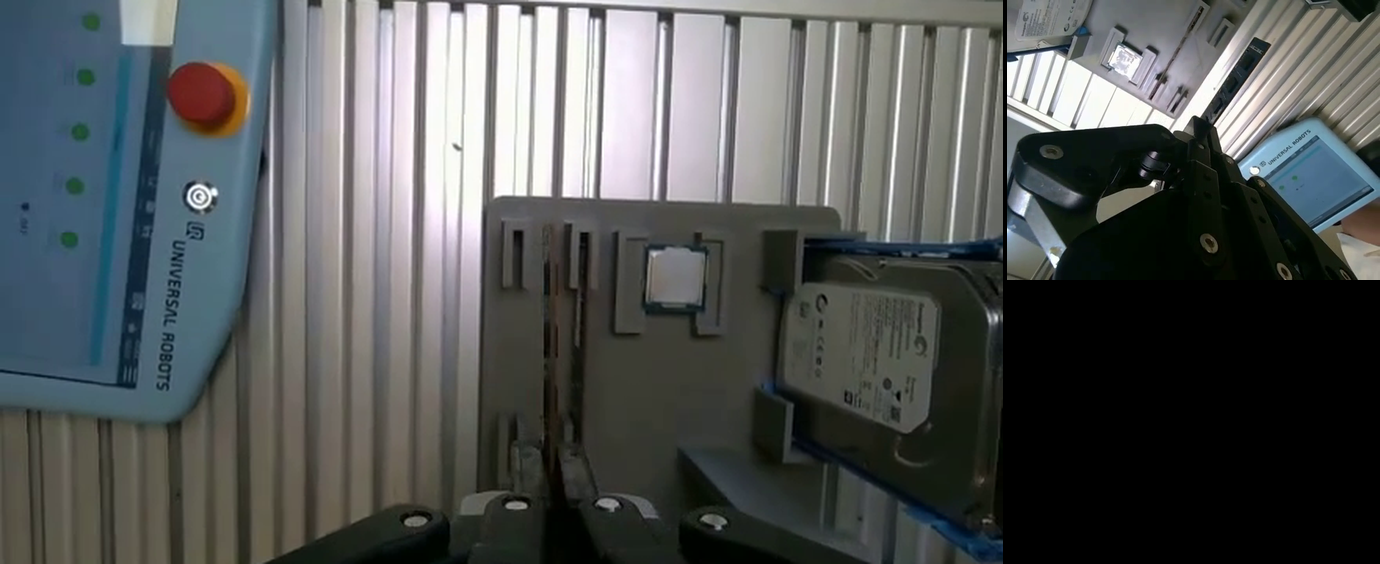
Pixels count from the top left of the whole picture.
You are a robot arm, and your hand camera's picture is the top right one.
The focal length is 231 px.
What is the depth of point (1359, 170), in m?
0.368
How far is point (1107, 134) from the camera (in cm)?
9.4
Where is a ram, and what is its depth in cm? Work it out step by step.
Location: (1237, 75)
Opposite edges: (1207, 119), (1263, 41)
Apparent span = sqrt((1263 - 1207)**2 + (119 - 41)**2) = 96 px
Actual span ~ 6.0 cm
Distance = focal length * actual span / apparent span = 231 * 6.0 / 96 = 14.4 cm
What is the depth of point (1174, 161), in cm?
11.1
